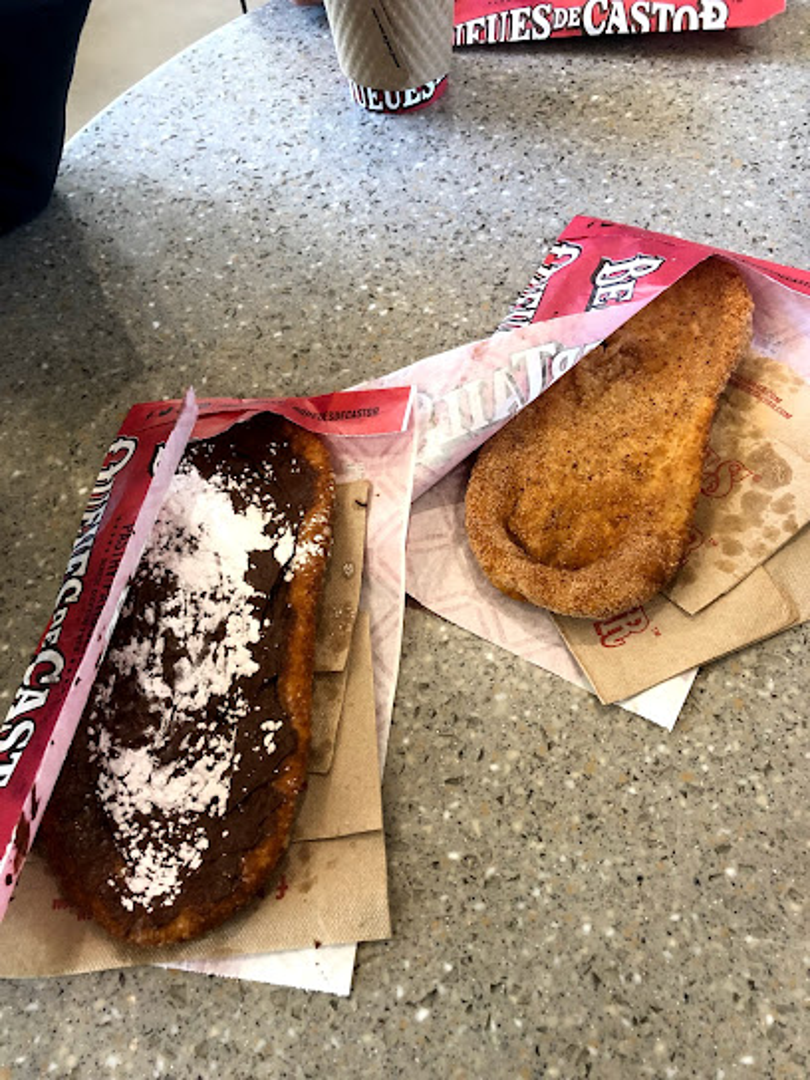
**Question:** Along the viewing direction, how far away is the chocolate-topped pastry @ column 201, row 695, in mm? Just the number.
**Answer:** 511

